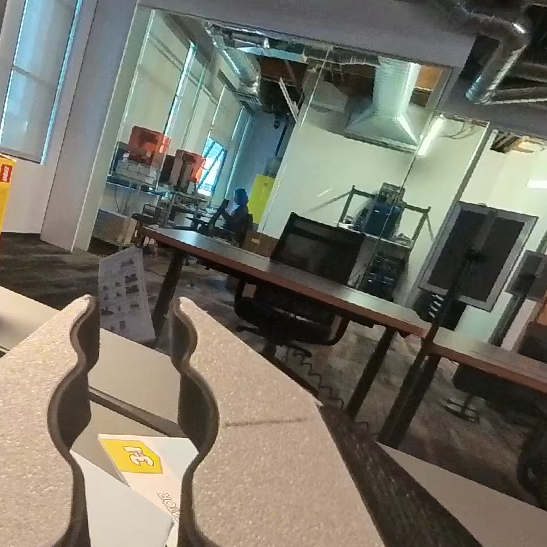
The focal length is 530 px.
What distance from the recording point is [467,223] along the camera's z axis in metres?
2.025

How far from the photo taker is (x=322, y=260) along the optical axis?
328.7 cm

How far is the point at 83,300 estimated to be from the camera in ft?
0.393

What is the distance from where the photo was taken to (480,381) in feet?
7.421

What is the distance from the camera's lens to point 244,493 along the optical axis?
0.076 meters
